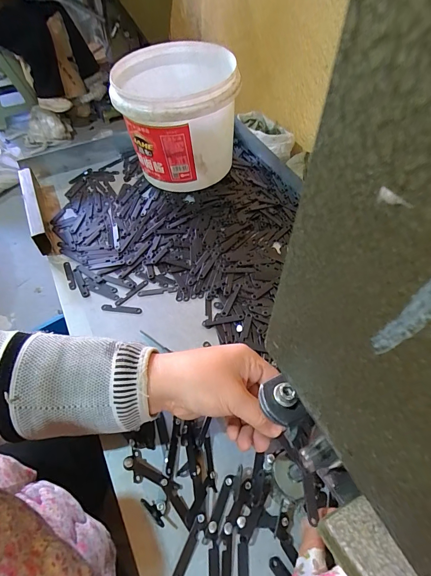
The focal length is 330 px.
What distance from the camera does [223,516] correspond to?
0.957 feet

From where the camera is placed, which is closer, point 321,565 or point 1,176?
point 321,565

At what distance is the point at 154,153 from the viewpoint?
508 millimetres

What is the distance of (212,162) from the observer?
1.736ft

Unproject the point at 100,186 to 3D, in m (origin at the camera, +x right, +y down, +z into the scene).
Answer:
(-0.196, -0.173, 0.570)

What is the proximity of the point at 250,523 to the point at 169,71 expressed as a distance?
63.1 cm

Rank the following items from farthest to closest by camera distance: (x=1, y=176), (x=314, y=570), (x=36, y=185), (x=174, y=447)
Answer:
1. (x=1, y=176)
2. (x=36, y=185)
3. (x=174, y=447)
4. (x=314, y=570)

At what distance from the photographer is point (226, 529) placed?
0.282 metres

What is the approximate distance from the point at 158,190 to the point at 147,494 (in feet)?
1.452

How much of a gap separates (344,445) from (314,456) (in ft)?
0.333

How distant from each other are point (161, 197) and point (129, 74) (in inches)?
7.78

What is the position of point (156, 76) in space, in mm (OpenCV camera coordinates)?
(-97, -350, 552)

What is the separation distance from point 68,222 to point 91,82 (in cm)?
216.4

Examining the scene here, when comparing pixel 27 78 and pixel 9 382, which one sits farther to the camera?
pixel 27 78

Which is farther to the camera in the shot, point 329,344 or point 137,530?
point 137,530

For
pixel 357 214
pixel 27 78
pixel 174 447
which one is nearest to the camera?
pixel 357 214

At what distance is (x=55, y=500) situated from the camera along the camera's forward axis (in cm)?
38.6

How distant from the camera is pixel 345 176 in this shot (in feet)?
0.198

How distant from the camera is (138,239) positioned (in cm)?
49.5

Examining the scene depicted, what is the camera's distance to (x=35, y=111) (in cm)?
202.5

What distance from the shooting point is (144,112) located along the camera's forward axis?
0.445 meters

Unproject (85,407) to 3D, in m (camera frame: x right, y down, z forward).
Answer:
(-0.104, 0.096, 0.267)

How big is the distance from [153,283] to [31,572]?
0.989 ft
